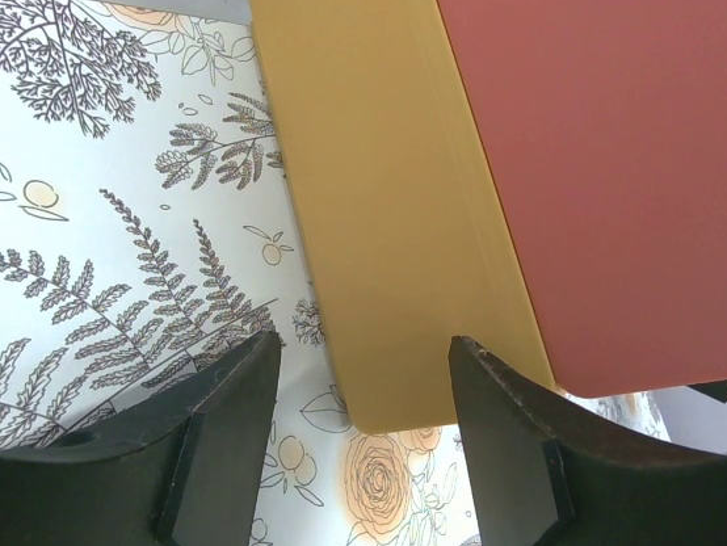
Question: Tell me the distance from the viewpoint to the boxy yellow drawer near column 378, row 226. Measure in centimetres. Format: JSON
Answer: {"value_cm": 16.7}

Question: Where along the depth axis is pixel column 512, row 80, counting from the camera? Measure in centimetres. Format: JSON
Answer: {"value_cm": 14.4}

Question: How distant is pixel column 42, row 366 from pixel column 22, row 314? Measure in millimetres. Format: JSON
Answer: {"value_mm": 12}

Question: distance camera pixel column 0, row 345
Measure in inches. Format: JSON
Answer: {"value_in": 4.3}

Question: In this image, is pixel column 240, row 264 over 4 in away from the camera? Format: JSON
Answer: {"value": true}

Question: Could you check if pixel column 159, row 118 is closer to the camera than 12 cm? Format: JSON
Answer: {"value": false}

